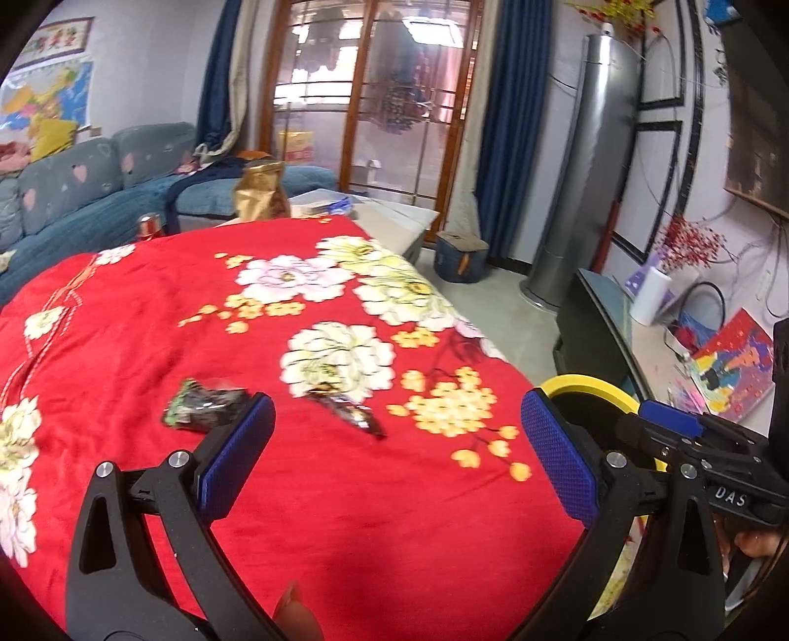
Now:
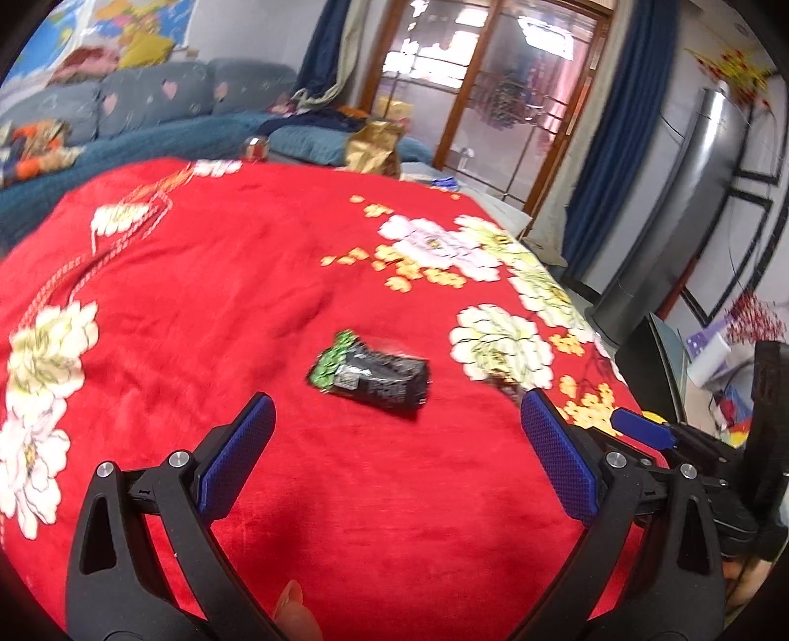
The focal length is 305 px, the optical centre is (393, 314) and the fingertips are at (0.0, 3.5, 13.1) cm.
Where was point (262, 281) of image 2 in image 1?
[134, 353]
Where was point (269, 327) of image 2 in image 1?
[134, 388]
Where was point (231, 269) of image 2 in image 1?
[115, 348]
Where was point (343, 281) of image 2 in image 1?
[191, 337]
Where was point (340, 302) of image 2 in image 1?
[189, 355]
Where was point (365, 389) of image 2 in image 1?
[194, 421]
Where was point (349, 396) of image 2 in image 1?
[188, 428]
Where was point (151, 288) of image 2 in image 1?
[68, 375]
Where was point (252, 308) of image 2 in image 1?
[128, 376]
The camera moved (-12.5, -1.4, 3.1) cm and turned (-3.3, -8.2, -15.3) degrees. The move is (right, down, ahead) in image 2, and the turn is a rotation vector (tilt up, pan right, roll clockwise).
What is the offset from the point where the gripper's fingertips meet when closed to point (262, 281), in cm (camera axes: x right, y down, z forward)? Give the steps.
In image 1: (134, 353)
Lens distortion: too large to triangulate
Depth ≈ 23.5 cm
Right of the camera ≈ -10.9 cm
Down from the camera ≈ -2.7 cm
Offset = (right, down, depth) - fingertips = (-10.9, -2.7, 23.5) - (0.0, 3.5, 13.1) = (-10.9, -6.2, 10.4) cm
Would the fingertips close on that exact spot? no
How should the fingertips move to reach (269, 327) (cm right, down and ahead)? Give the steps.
In image 1: (134, 388)
Lens distortion: too large to triangulate
Depth ≈ 20.2 cm
Right of the camera ≈ -8.7 cm
Down from the camera ≈ 0.9 cm
Offset = (right, down, depth) - fingertips = (-8.7, 0.9, 20.2) - (0.0, 3.5, 13.1) = (-8.7, -2.6, 7.1) cm
Would the fingertips close on that exact spot? no
